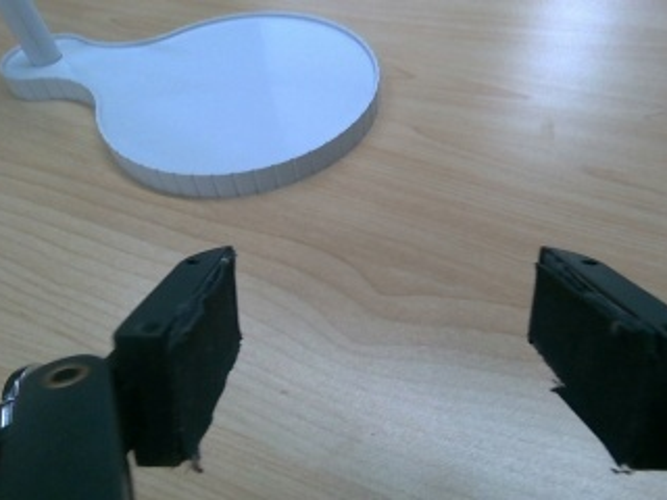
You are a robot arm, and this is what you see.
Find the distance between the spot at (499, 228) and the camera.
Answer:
20.9cm
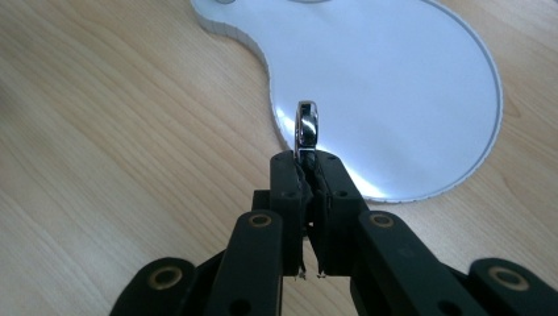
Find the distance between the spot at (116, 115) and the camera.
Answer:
21.8cm
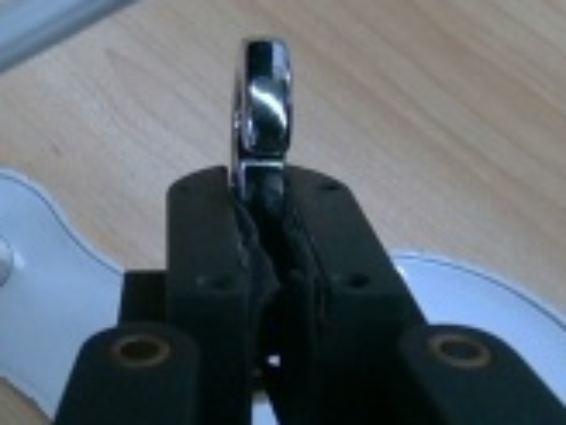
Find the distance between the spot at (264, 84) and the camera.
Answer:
10.5cm
